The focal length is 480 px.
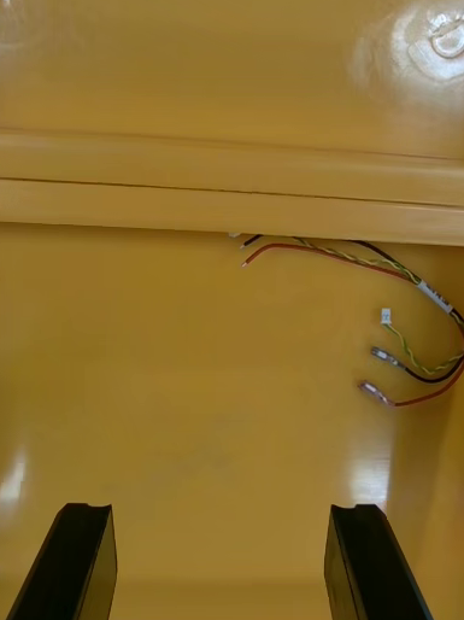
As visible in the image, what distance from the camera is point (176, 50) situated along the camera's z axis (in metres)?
0.213

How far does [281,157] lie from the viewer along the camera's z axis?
0.172m

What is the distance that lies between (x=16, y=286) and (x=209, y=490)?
160mm

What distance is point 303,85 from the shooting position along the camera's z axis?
22.2 centimetres

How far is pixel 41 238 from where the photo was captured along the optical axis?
0.234m

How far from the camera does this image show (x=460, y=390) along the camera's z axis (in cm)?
27.6

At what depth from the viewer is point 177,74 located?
0.710 ft

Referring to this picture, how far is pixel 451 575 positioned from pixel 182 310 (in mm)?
226

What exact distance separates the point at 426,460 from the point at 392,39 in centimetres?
23.5

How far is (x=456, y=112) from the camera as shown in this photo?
233mm

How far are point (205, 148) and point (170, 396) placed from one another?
0.477ft

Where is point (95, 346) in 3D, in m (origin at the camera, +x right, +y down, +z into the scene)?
(-0.073, 0.019, 0.254)

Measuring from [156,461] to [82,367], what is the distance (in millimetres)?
71

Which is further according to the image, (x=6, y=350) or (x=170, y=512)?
(x=170, y=512)

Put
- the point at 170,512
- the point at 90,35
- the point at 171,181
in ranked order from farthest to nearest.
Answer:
the point at 170,512
the point at 90,35
the point at 171,181

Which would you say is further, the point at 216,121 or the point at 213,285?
the point at 213,285

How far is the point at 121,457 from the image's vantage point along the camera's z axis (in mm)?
275

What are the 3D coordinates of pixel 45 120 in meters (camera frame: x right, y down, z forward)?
(-0.088, -0.090, 0.218)

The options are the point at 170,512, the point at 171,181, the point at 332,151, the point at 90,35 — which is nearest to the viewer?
the point at 171,181

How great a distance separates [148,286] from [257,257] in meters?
0.058

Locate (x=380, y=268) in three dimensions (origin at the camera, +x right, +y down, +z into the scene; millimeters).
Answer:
(78, -22, 253)

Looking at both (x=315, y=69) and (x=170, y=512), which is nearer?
(x=315, y=69)

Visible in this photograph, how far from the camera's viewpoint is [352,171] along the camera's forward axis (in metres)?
0.175
